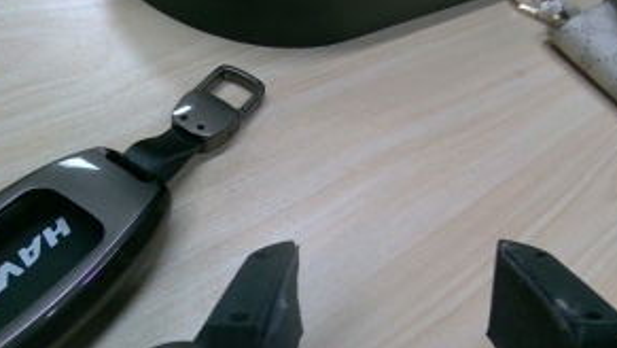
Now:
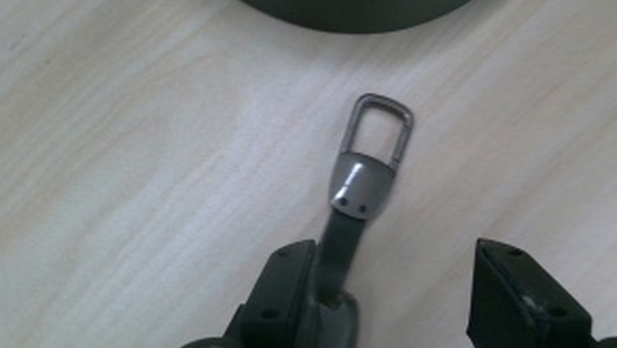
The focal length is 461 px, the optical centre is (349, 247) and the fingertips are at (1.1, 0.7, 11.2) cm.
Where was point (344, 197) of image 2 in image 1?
[185, 114]
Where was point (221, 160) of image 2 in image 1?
[77, 82]
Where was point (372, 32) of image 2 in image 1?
[246, 42]
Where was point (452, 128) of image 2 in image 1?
[299, 111]
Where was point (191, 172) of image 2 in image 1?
[42, 83]
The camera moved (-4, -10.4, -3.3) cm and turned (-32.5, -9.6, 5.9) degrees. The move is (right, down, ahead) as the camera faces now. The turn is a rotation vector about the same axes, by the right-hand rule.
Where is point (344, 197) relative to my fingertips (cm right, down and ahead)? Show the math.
Same point in image 1: (185, 114)
Lens distortion: small
Corrected for the turn = (185, 114) rotated by (32.5, 9.6, -5.9) degrees = (187, -227)
Disparity in y = -227 - 197 = -424 px
Pixels from centre = -227 - 247 = -474 px
Depth = (focal length * move down - pixels from centre * move ahead) / disparity = (461 * (-10.4) - (-474) * (-3.3)) / (-424) = (-4794.4 - 1564.2) / (-424) = -6358.6 / (-424) = 15.0 cm
Right of the camera = (x - centre x) * depth / focal length = (344 - 349) * 15.0 / 461 = -0.2 cm
Down from the camera = (y - centre y) * depth / focal length = (197 - 247) * 15.0 / 461 = -1.6 cm
Offset = (right, down, depth) - fingertips = (-0.2, -1.6, 15.0) - (1.1, 0.7, 11.2) = (-1.3, -2.3, 3.8) cm
Is that point where the fingertips would close? no
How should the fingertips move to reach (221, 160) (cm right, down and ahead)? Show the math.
Same point in image 1: (77, 82)
Lens distortion: small
Corrected for the turn = (77, 82) rotated by (32.5, 9.6, -5.9) degrees = (42, -251)
Disparity in y = -251 - 160 = -411 px
Pixels from centre = -251 - 247 = -498 px
Depth = (focal length * move down - pixels from centre * move ahead) / disparity = (461 * (-10.4) - (-498) * (-3.3)) / (-411) = (-4794.4 - 1643.4) / (-411) = -6437.8 / (-411) = 15.7 cm
Right of the camera = (x - centre x) * depth / focal length = (221 - 349) * 15.7 / 461 = -4.4 cm
Down from the camera = (y - centre y) * depth / focal length = (160 - 247) * 15.7 / 461 = -3.0 cm
Offset = (right, down, depth) - fingertips = (-4.4, -3.0, 15.7) - (1.1, 0.7, 11.2) = (-5.5, -3.7, 4.5) cm
Is that point where the fingertips would close? no
